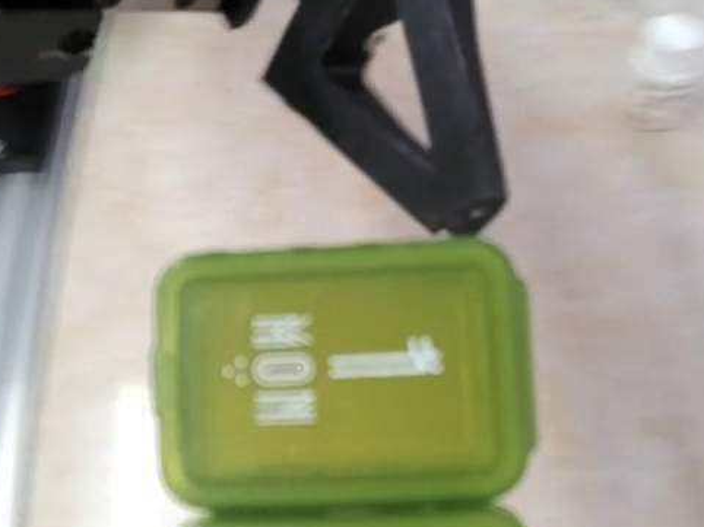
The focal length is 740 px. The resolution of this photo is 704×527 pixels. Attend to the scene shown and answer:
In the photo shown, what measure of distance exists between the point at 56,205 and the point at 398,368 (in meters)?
0.368

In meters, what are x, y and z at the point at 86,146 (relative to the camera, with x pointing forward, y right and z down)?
(0.423, -0.157, -0.069)

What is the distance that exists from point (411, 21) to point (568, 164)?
0.269 meters

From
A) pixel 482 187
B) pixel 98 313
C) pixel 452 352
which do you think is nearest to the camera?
pixel 452 352

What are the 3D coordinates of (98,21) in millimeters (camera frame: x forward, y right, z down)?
(145, -53, -50)

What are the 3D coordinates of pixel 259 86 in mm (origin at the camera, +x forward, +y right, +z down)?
(438, -56, -106)

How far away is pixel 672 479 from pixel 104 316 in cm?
27.4

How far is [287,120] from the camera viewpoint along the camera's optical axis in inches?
16.57

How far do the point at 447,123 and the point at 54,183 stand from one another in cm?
33.1

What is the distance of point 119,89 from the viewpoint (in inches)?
17.62

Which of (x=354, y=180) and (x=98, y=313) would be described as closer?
(x=98, y=313)

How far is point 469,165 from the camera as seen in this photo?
0.441ft

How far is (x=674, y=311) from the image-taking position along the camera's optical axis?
13.28 inches

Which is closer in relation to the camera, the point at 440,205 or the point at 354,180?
the point at 440,205

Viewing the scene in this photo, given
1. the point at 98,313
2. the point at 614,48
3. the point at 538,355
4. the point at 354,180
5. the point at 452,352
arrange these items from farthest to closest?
the point at 614,48
the point at 354,180
the point at 98,313
the point at 538,355
the point at 452,352

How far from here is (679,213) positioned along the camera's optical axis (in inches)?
14.43

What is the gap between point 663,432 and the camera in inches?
12.08

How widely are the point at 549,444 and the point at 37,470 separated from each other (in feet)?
0.746

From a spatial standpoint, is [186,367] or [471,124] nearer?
[186,367]

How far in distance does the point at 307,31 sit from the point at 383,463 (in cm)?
12.1

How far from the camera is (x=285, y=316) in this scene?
0.078 metres

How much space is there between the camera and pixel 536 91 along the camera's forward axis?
0.419 metres

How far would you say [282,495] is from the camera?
7.5cm
